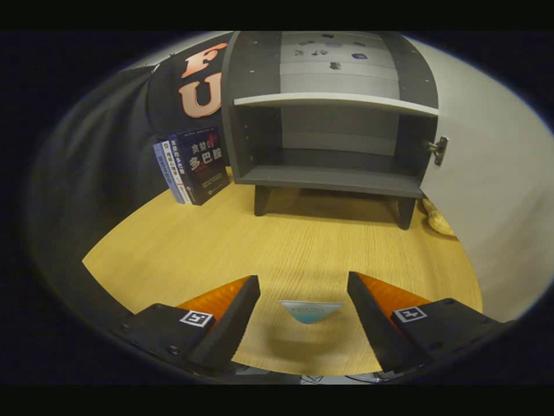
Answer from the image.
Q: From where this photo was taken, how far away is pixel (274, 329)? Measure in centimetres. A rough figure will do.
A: 22 centimetres.
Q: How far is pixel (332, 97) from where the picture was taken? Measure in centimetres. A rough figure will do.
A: 30 centimetres.
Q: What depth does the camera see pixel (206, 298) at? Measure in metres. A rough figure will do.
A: 0.11 metres.
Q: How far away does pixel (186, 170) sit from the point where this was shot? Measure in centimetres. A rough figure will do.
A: 52 centimetres.
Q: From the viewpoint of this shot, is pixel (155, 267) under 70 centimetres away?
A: Yes.
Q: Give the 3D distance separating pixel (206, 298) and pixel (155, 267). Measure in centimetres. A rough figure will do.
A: 34 centimetres.
